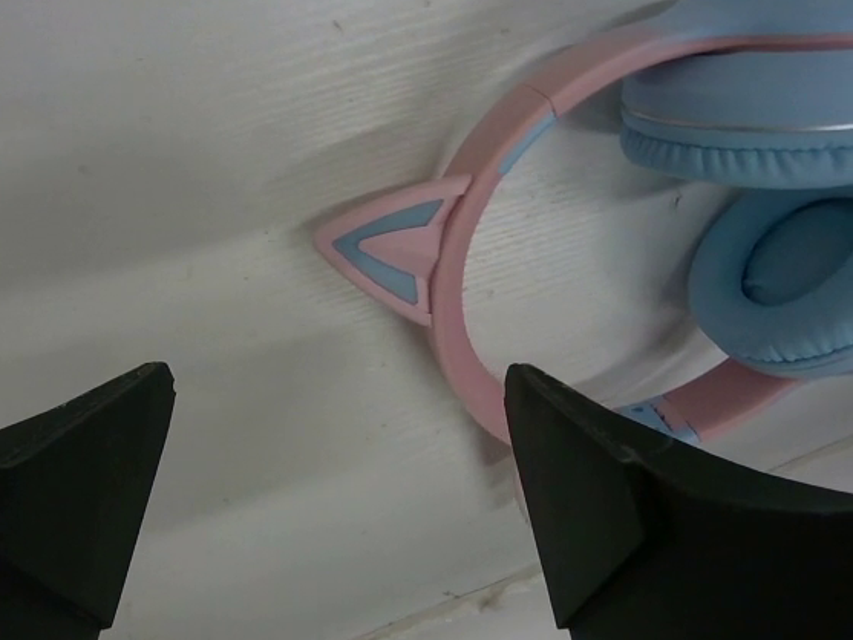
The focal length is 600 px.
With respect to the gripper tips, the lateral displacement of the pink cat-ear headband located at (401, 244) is 0.016 meters right.
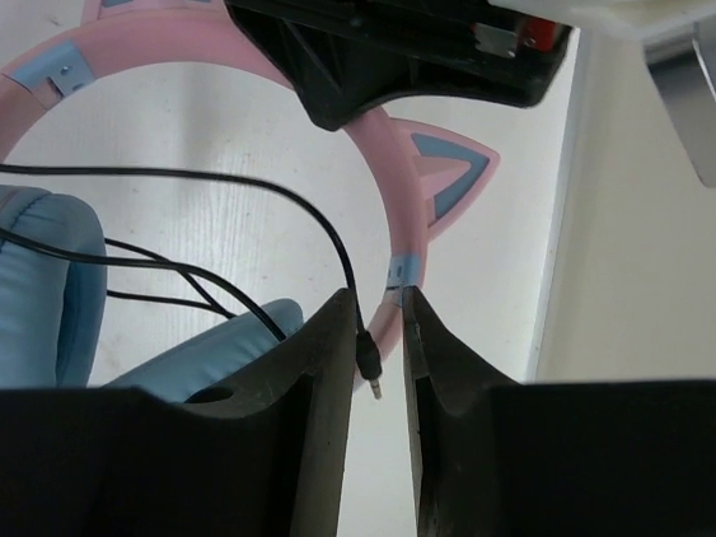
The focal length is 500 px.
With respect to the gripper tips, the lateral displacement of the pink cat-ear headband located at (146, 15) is 0.085 meters left.
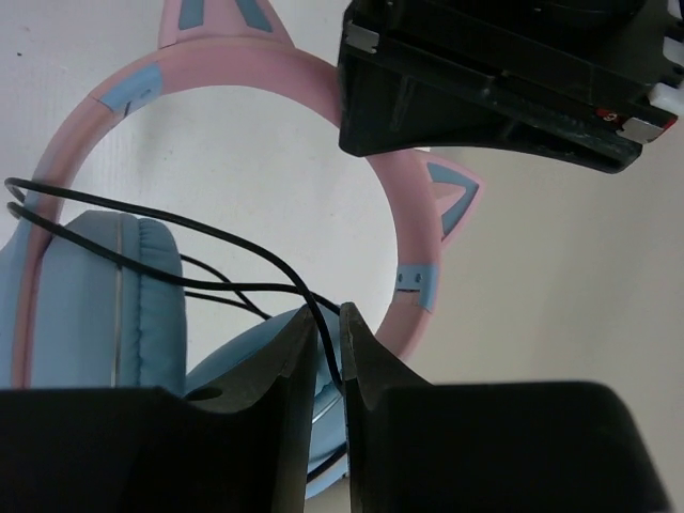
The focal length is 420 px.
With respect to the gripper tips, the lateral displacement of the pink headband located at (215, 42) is 0.043 meters left.
